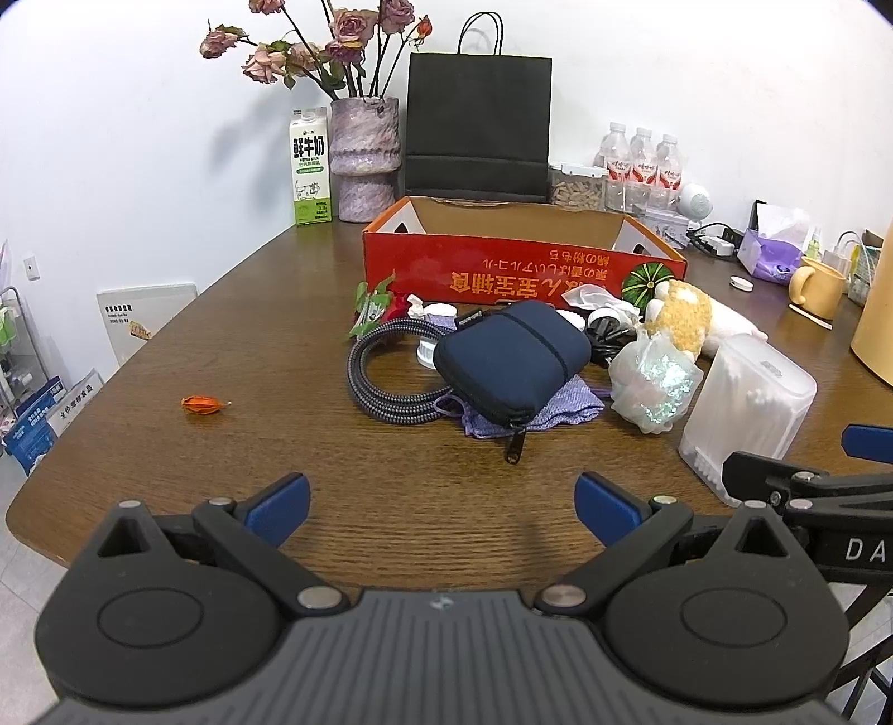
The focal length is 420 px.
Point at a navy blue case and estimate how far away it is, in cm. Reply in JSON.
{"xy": [507, 363], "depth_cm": 24.7}
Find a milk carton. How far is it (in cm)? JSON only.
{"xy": [308, 134], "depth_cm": 67.2}
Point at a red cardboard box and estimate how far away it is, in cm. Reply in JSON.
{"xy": [479, 252], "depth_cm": 38.9}
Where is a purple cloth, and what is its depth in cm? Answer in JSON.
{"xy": [575, 404], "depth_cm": 26.7}
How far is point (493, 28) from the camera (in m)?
0.620
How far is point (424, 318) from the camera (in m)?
0.360
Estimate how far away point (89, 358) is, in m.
1.100
